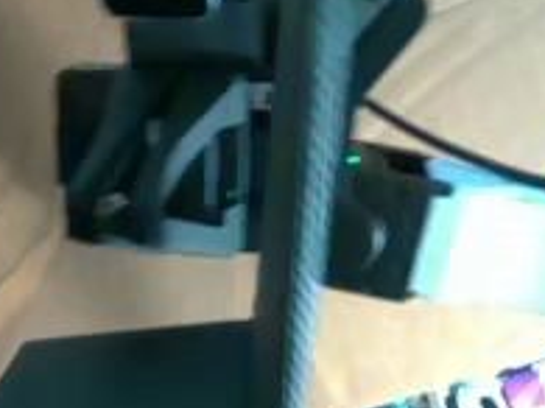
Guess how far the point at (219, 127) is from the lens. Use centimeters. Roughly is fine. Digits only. 30
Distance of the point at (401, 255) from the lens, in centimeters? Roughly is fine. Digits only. 41
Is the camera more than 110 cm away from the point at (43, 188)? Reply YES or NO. NO.
